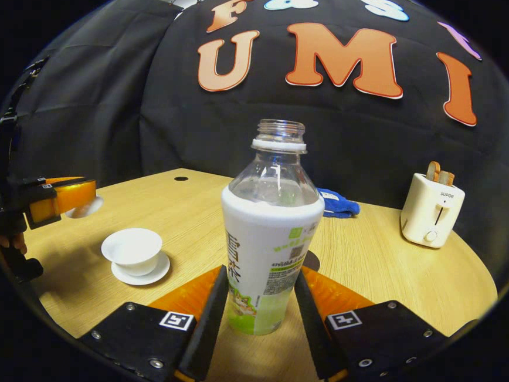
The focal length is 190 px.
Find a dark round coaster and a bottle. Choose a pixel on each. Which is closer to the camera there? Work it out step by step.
Dark round coaster: pixel (311, 259), depth: about 30.4 cm
Bottle: pixel (271, 200), depth: about 8.8 cm
Comparison: 8.8 < 30.4
Closer: bottle
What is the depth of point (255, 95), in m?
0.543
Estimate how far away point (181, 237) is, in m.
0.336
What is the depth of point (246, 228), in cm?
9.1
